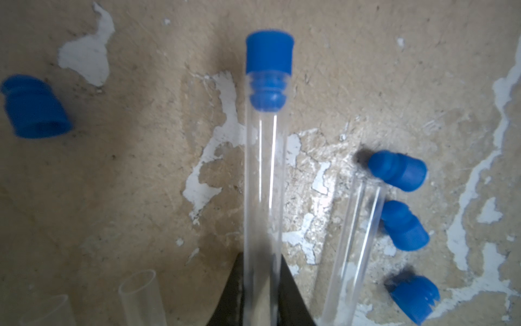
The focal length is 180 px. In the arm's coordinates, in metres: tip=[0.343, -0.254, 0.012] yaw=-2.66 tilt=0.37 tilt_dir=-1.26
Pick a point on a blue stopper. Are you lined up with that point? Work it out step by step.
Blue stopper: at (400, 170)
Where the gripper would land: (259, 264)
Gap right in the picture ≈ 0.067 m
Gap up in the picture ≈ 0.046 m
Picture right, in the arm's axes = (cos(yaw), sin(yaw)) = (cos(-2.66), sin(-2.66)) = (-0.886, -0.463)
Picture up, in the arm's axes = (-sin(yaw), cos(yaw)) = (0.463, -0.886)
Move = gap right × picture right + gap up × picture up = 0.067 × (-0.886, -0.463) + 0.046 × (0.463, -0.886) = (-0.038, -0.072) m
Goal = tip + move = (0.343, -0.254) + (-0.038, -0.072) = (0.305, -0.326) m
Length of the move = √((-0.038)² + (-0.072)²) = 0.081 m
Lined up (within 0.02 m)? 0.081 ≥ 0.02, so no
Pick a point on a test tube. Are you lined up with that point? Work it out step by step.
Test tube: at (368, 191)
Where the gripper would land: (259, 264)
Gap right in the picture ≈ 0.061 m
Gap up in the picture ≈ 0.034 m
Picture right, in the arm's axes = (cos(yaw), sin(yaw)) = (cos(-2.66), sin(-2.66)) = (-0.886, -0.463)
Picture up, in the arm's axes = (-sin(yaw), cos(yaw)) = (0.463, -0.886)
Move = gap right × picture right + gap up × picture up = 0.061 × (-0.886, -0.463) + 0.034 × (0.463, -0.886) = (-0.038, -0.058) m
Goal = tip + move = (0.343, -0.254) + (-0.038, -0.058) = (0.305, -0.312) m
Length of the move = √((-0.038)² + (-0.058)²) = 0.069 m
Lined up (within 0.02 m)? 0.069 ≥ 0.02, so no
